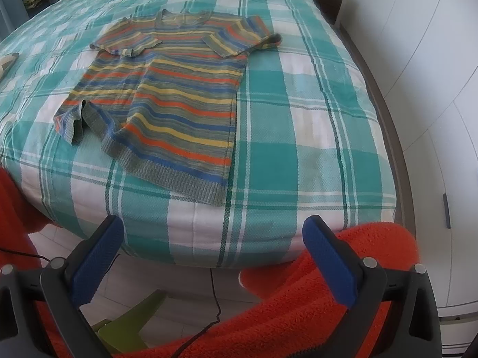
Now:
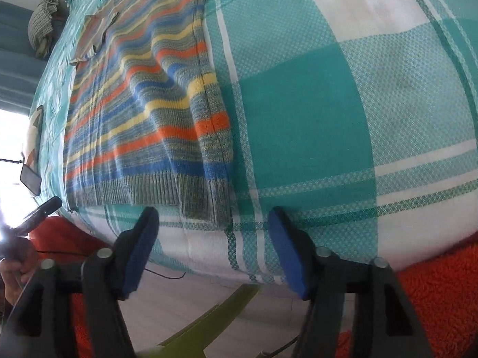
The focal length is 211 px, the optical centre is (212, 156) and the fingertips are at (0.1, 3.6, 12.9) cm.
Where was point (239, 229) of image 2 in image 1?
[234, 206]
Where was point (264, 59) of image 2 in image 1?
[265, 138]
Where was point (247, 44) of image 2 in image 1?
[259, 128]
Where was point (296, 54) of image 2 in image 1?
[279, 142]
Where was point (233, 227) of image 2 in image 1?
[231, 205]
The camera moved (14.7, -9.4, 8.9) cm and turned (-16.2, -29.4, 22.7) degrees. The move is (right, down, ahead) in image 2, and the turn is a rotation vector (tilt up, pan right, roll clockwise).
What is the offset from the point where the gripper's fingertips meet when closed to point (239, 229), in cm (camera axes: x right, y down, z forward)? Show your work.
Same point in image 1: (234, 206)
Lens distortion: small
Corrected for the turn = (234, 206) rotated by (16.2, 29.4, -22.7) degrees = (368, 110)
Shift in x = 368 - 239 = 129 px
Pixels from centre = 368 - 212 = 156 px
Depth = (focal length * move right - pixels from centre * move ahead) / shift = (211 * 14.7 - 156 * 8.9) / 129 = (3101.7 - 1388.4) / 129 = 1713.3 / 129 = 13.3 cm
Right of the camera ~ 1.8 cm
Down from the camera ~ 4.8 cm
Offset = (right, down, depth) - fingertips = (1.8, 4.8, 13.3) - (0.1, 3.6, 12.9) = (1.7, 1.2, 0.4) cm
Would closing now pinch that exact spot? maybe
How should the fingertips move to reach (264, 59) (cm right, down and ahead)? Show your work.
Same point in image 1: (265, 138)
Lens distortion: large, but it has little effect on this depth
Corrected for the turn = (265, 138) rotated by (16.2, 29.4, -22.7) degrees = (390, 1)
Shift in x = 390 - 264 = 126 px
Pixels from centre = 390 - 212 = 178 px
Depth = (focal length * move right - pixels from centre * move ahead) / shift = (211 * 14.7 - 178 * 8.9) / 126 = (3101.7 - 1584.2) / 126 = 1517.5 / 126 = 12.0 cm
Right of the camera ~ 3.3 cm
Down from the camera ~ -6.1 cm
Offset = (right, down, depth) - fingertips = (3.3, -6.1, 12.0) - (0.1, 3.6, 12.9) = (3.2, -9.7, -0.9) cm
Would closing now pinch that exact spot? no
